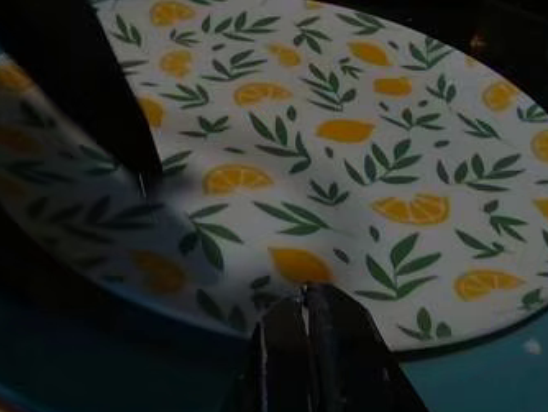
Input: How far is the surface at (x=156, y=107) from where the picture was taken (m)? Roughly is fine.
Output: Its depth is about 0.20 metres.
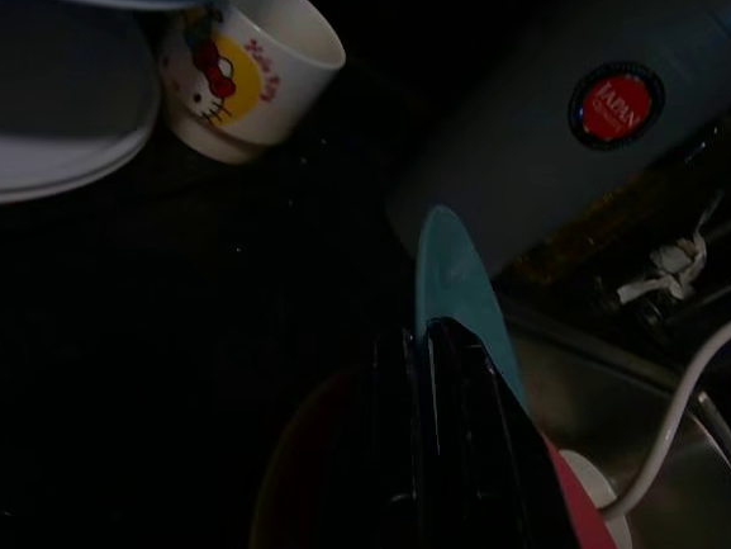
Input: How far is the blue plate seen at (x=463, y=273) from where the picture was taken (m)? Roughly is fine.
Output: Its depth is about 0.20 metres.
